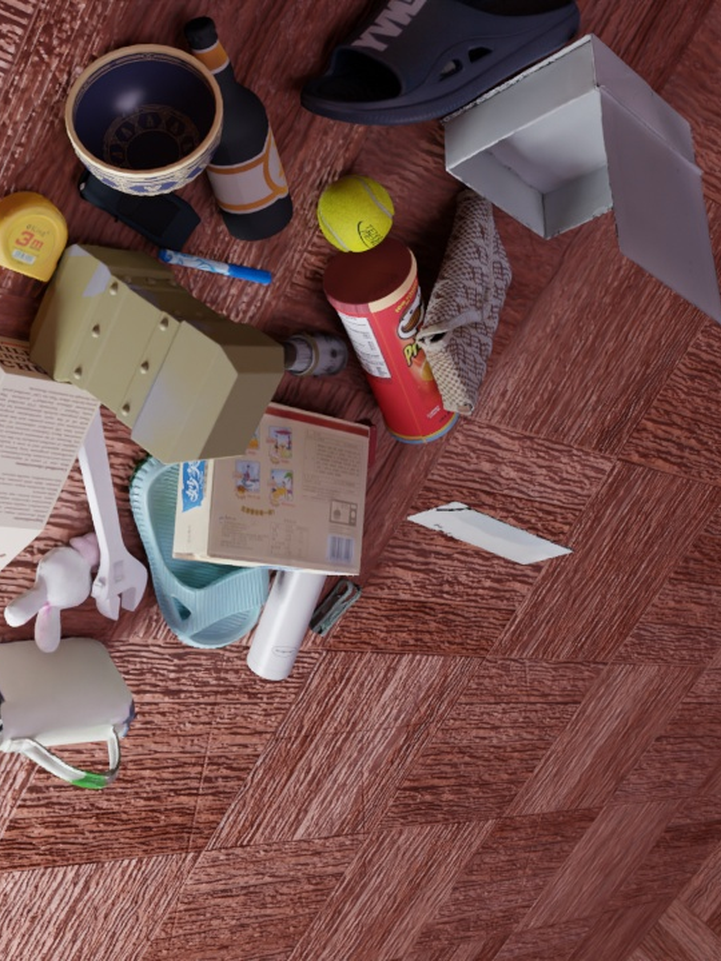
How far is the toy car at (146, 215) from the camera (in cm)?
96.6
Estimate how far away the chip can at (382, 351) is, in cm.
118.6
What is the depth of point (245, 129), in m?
0.928
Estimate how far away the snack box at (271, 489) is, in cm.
117.3
